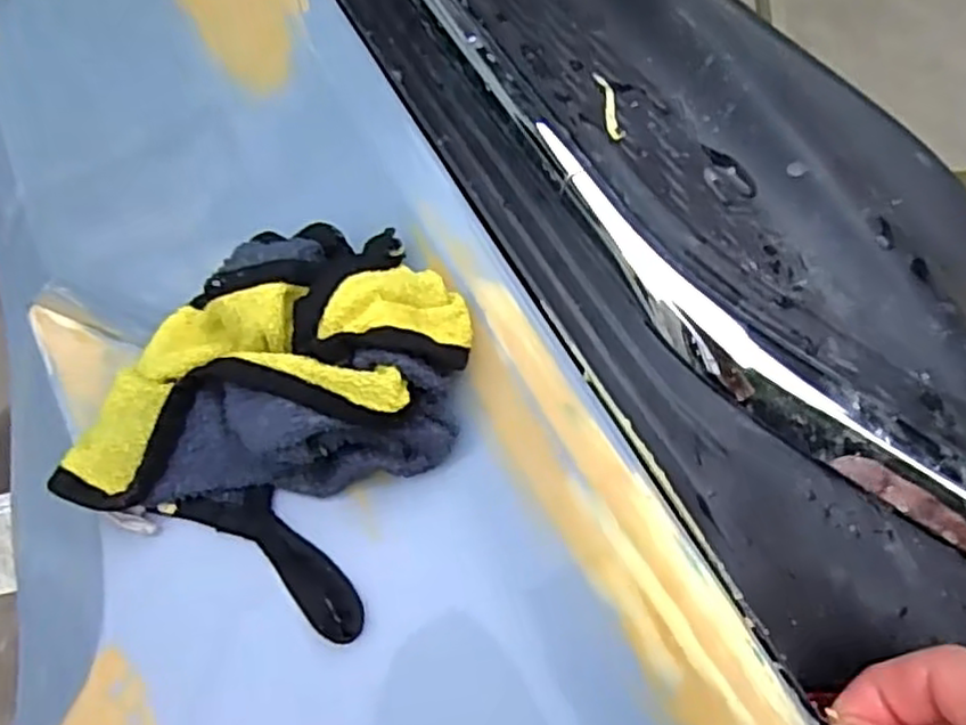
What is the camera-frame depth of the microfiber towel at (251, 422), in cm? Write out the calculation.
Edge pixels: (389, 229), (229, 535)
Physical size across the line of sight ≈ 11.3 cm
Size in the image = √((389 - 229)² + (535 - 229)²) = 345 px
Focal length ≈ 800 px
Depth = focal length × physical size / size in the image = 800 × 11.3 / 345 = 26.2 cm
